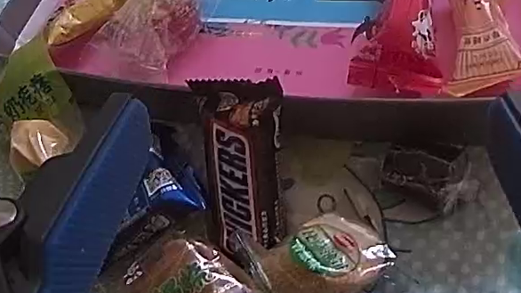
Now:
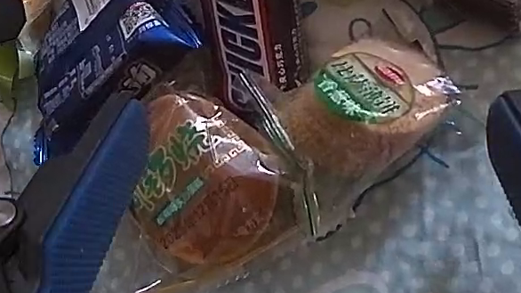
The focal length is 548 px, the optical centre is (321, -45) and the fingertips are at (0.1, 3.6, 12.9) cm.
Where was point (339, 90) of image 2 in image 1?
[306, 251]
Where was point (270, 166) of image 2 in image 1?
out of view
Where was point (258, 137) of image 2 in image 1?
[245, 276]
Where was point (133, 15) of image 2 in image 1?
[156, 178]
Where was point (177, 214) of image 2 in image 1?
out of view
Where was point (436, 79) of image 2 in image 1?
[378, 246]
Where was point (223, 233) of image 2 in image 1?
out of view
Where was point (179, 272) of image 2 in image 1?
out of view
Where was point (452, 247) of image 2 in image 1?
out of view
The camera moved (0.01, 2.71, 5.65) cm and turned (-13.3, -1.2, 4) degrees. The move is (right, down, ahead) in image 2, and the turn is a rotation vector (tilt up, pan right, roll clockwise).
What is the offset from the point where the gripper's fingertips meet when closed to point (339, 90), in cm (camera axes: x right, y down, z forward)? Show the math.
Same point in image 1: (306, 251)
Lens distortion: too large to triangulate
Depth by eye: about 13.2 cm
Right of the camera = (x - centre x) * depth / focal length = (339 - 321) * 13.2 / 548 = 0.4 cm
Down from the camera = (y - centre y) * depth / focal length = (90 - (-45)) * 13.2 / 548 = 3.3 cm
Offset = (right, down, depth) - fingertips = (0.4, 3.3, 13.2) - (0.1, 3.6, 12.9) = (0.3, -0.3, 0.3) cm
Would the fingertips close on that exact spot? yes
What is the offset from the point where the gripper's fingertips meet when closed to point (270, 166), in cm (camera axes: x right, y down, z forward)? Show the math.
Same point in image 1: out of view, so can't triangulate
Depth by eye: about 13.6 cm
Right of the camera: about -1.3 cm
Down from the camera: about 5.5 cm
Offset = (right, down, depth) - fingertips = (-1.3, 5.5, 13.6) - (0.1, 3.6, 12.9) = (-1.4, 1.9, 0.7) cm
Would the fingertips close on that exact spot? no
